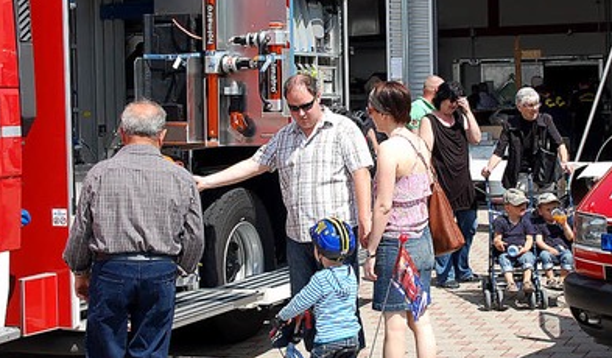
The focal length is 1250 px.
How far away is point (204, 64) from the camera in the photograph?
808cm

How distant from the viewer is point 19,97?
6305 mm

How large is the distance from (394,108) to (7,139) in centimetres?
196

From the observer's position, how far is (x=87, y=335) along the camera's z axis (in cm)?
591

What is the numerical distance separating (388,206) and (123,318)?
1440mm

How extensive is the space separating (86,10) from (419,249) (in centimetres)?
325

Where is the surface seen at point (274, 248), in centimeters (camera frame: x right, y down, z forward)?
(-22, 49, 881)

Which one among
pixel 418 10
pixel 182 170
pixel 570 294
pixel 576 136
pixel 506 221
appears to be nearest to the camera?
pixel 182 170

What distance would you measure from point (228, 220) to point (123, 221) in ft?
8.28

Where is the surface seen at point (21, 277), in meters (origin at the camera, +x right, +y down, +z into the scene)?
(-1.49, 0.52, 6.55)

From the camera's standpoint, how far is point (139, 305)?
5883 mm

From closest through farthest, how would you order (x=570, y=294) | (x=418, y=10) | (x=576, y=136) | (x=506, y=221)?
(x=570, y=294)
(x=506, y=221)
(x=418, y=10)
(x=576, y=136)

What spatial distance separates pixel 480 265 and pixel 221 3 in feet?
17.6

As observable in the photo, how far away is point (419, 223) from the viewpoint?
21.4 feet

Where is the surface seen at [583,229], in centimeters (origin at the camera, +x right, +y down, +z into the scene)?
(159, 29, 714)

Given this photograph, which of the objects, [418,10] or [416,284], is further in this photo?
[418,10]

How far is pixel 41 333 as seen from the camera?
21.9 feet

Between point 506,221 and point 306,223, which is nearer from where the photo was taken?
point 306,223

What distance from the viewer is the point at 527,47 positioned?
27.2 m

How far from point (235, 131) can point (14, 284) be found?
2213 mm

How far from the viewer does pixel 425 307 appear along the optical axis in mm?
6512

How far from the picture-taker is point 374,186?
651cm

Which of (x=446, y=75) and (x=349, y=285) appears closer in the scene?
(x=349, y=285)
